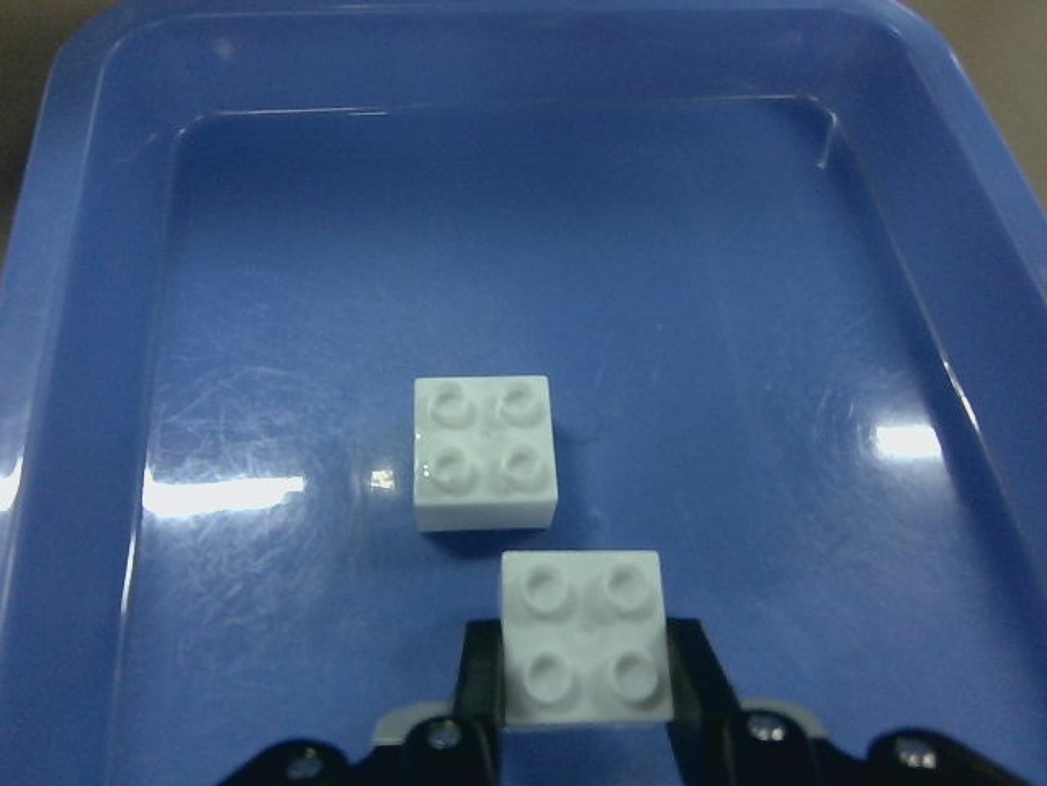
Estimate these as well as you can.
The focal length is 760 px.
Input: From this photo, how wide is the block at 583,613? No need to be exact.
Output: Looks like 3 cm.
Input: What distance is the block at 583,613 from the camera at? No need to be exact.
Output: The block at 583,613 sits about 15 cm away.
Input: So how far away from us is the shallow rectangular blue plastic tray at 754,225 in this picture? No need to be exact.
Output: Maybe 24 cm.
